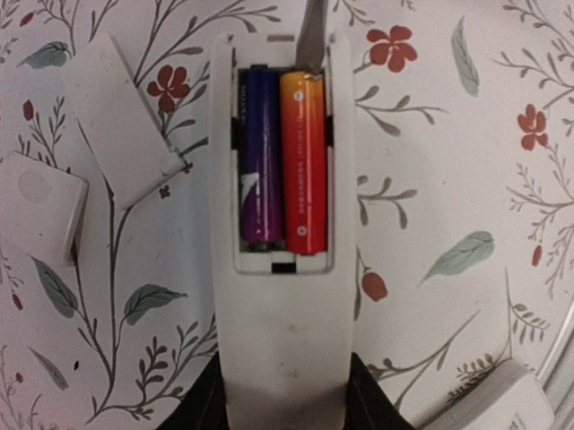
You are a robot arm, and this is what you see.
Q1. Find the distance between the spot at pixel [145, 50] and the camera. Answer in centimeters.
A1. Depth: 8.7 cm.

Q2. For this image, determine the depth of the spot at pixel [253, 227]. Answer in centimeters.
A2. Roughly 7.2 cm from the viewpoint.

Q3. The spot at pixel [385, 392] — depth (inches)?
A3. Around 2.6 in.

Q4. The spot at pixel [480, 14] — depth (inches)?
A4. The depth is 3.3 in.

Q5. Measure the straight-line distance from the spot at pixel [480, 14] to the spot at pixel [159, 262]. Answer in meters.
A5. Roughly 0.148 m in a straight line.

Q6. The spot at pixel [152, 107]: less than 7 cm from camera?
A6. No.

